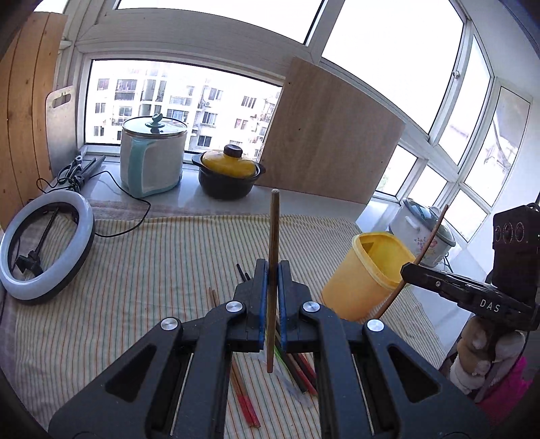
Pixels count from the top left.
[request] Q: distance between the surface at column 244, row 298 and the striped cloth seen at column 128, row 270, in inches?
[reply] Straight line: 11.3 inches.
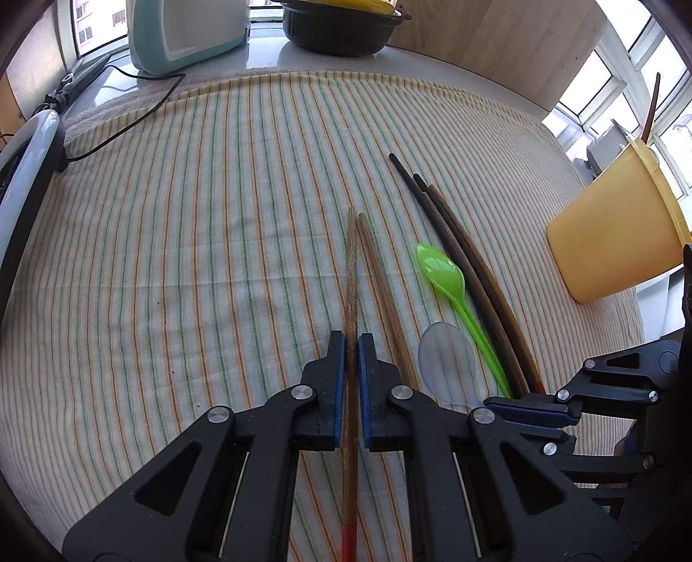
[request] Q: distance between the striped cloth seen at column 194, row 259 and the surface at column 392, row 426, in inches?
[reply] Straight line: 4.7 inches.
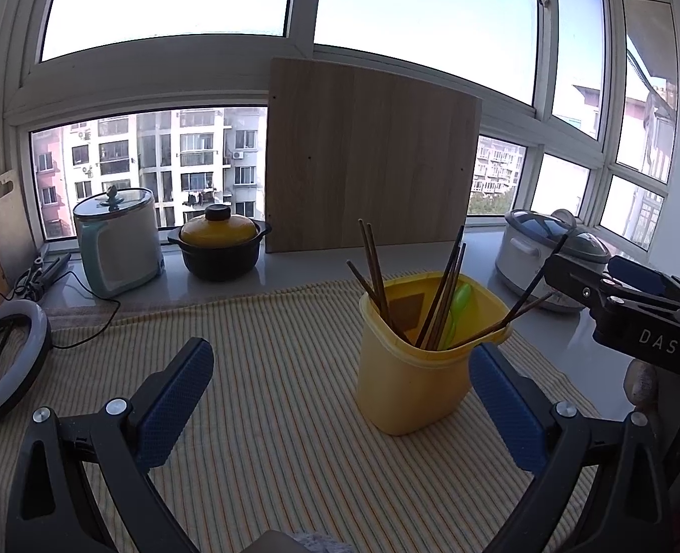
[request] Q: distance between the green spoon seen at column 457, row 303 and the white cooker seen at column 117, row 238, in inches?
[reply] Straight line: 20.0 inches.
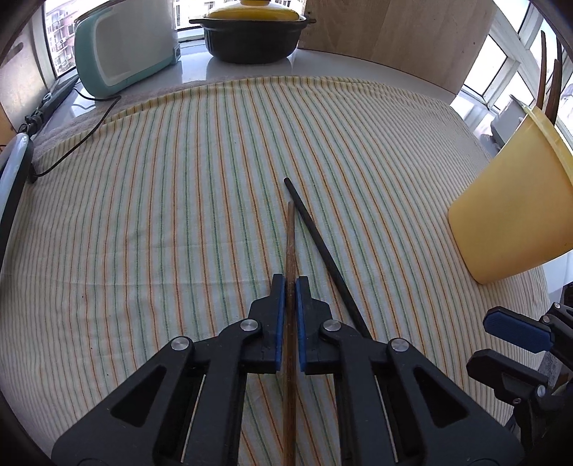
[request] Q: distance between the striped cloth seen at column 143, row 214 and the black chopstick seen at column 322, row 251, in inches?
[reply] Straight line: 4.9 inches.
